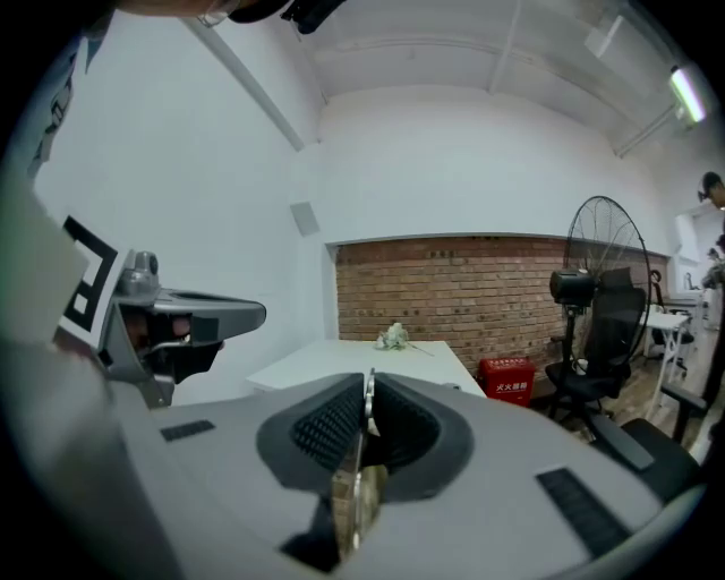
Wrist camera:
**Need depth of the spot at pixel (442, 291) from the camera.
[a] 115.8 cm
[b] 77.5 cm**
a

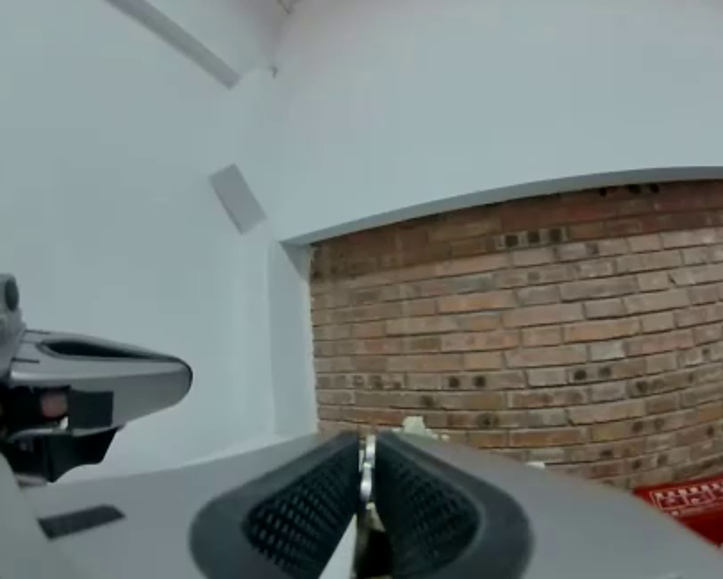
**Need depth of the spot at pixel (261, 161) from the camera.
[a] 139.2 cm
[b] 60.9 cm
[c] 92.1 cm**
c

